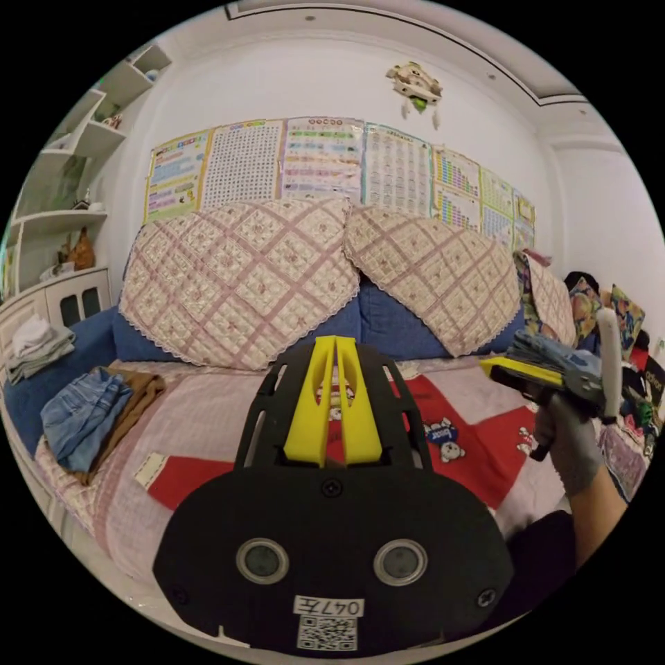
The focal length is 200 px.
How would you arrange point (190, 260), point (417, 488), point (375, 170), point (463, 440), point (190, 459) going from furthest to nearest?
point (375, 170) → point (190, 260) → point (463, 440) → point (190, 459) → point (417, 488)

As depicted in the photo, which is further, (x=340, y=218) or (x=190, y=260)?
(x=340, y=218)

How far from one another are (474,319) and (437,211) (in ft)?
2.838

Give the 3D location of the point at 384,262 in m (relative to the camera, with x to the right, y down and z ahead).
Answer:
(0.209, -0.305, 0.756)

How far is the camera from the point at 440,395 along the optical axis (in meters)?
0.571

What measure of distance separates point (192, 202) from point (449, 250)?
154.4 centimetres

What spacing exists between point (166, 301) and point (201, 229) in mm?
331

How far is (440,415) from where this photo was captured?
0.495 metres

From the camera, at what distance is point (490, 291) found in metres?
0.805

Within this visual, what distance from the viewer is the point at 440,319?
2.456 feet

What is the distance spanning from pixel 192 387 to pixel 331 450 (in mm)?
500

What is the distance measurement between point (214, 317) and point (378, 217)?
0.801 meters

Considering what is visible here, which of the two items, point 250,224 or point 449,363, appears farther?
point 449,363

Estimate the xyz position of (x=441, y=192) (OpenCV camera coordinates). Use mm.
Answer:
(767, -1027, 1038)

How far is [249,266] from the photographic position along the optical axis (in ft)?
2.131

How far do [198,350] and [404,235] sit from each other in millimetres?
959

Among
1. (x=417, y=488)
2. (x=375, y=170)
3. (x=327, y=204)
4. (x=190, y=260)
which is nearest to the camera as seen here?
(x=417, y=488)

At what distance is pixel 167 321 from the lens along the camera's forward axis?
0.586 meters

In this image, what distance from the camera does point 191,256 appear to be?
2.032 feet

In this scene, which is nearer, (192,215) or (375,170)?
(192,215)

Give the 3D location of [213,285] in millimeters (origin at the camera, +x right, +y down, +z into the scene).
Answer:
(-450, -192, 625)

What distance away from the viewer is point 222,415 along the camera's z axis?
45.9cm

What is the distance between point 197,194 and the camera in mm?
871
